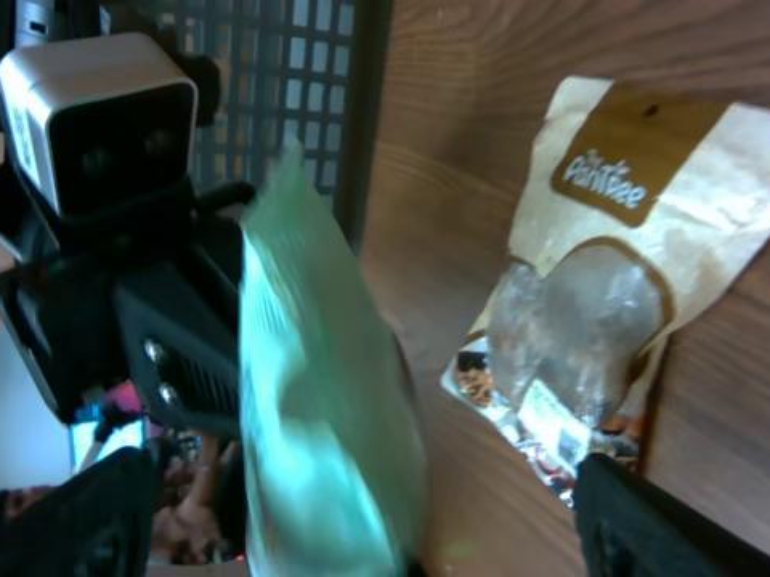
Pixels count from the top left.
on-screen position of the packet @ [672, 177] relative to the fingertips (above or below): above
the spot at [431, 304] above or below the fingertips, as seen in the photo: above
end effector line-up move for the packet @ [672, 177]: right by 13.1 cm and up by 1.9 cm
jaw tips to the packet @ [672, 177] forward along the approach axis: 16.0 cm
